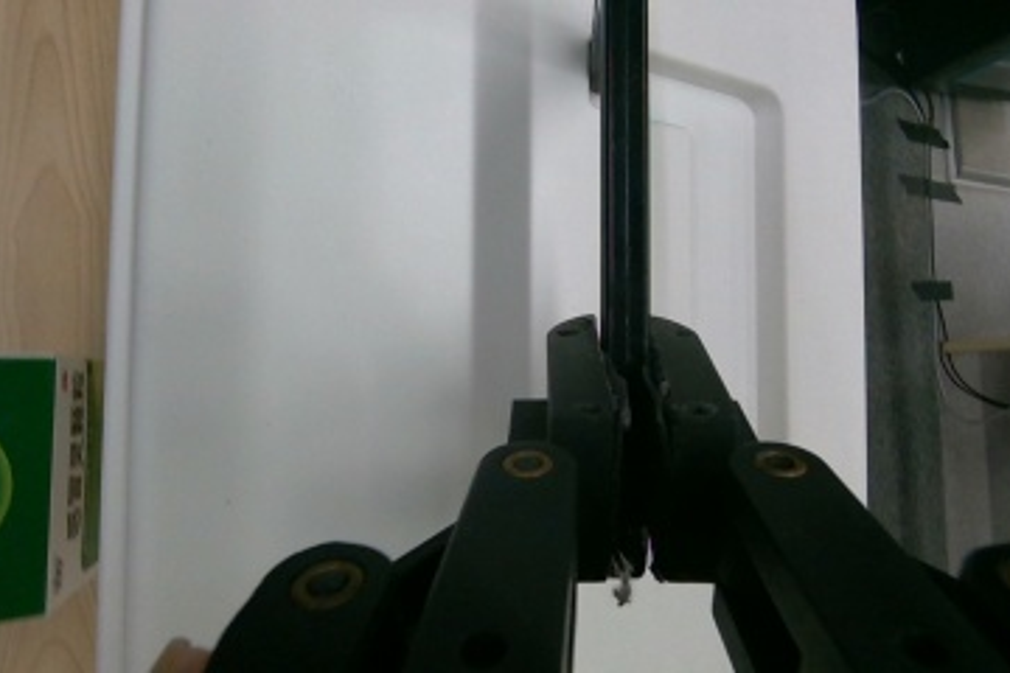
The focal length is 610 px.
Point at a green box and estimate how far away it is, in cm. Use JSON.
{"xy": [37, 393], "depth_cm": 20.1}
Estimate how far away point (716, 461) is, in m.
0.079
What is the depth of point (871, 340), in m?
1.320
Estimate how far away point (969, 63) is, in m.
1.285
